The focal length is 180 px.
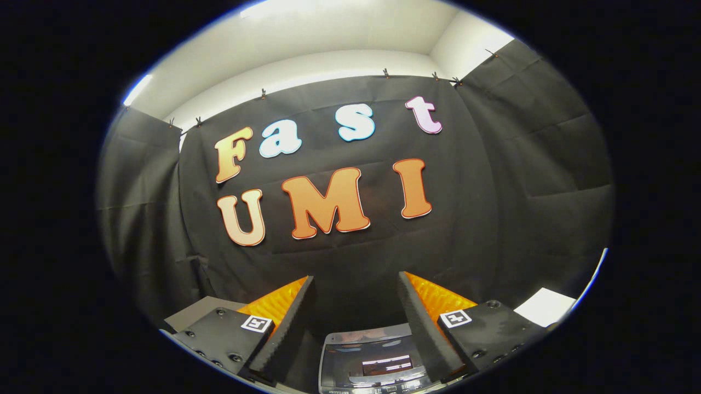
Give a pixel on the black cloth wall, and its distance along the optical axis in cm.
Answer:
(493, 192), 88.4 cm

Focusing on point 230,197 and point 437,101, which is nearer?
point 230,197

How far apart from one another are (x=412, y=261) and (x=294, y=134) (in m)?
0.978

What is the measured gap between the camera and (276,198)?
31.13 inches

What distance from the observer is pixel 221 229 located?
771 mm

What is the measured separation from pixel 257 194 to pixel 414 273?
3.103 feet

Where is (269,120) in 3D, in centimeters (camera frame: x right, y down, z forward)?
(-49.9, -53.5, 82.6)

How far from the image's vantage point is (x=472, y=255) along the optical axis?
86.8 cm

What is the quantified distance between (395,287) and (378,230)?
1.260 ft

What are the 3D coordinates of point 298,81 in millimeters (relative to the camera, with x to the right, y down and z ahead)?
(-394, -943, 884)

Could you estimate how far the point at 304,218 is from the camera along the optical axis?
80.1 centimetres

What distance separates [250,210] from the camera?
779mm

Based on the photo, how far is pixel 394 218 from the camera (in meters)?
0.835

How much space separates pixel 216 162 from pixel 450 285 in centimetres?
166.4

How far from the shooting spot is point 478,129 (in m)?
0.900

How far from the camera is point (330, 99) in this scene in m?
0.854

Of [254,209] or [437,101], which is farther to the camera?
[437,101]

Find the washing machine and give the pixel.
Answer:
[367, 364]
